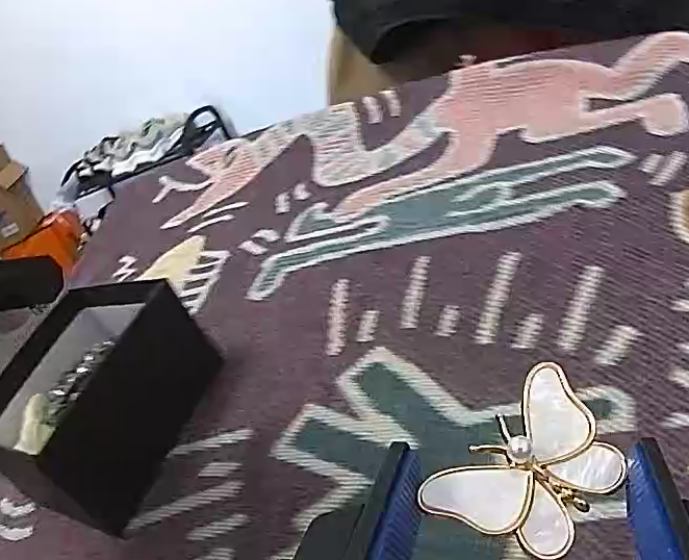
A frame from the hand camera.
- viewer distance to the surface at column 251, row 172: 555 millimeters
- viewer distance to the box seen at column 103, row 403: 280 millimeters
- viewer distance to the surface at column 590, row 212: 311 millimeters
